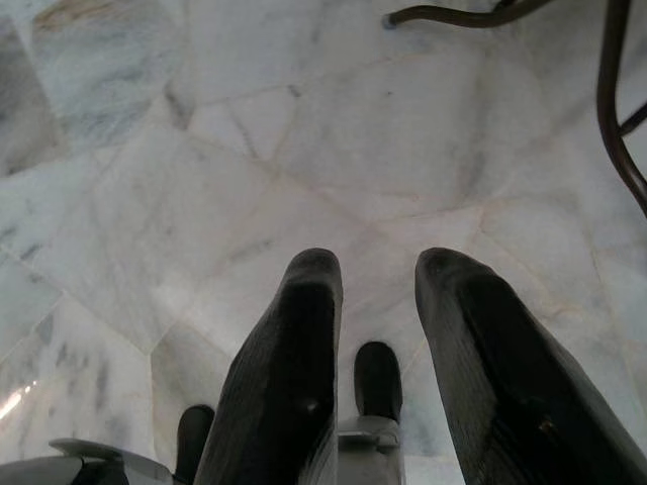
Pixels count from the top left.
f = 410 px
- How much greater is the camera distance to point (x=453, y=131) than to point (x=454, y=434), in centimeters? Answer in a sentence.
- Point (x=453, y=131) is farther from the camera than point (x=454, y=434) by 64.7 cm.
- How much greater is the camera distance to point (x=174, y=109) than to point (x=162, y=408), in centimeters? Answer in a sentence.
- Point (x=174, y=109) is farther from the camera than point (x=162, y=408) by 15.4 cm.
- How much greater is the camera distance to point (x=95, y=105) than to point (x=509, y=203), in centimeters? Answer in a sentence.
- Point (x=95, y=105) is farther from the camera than point (x=509, y=203) by 18.2 cm.
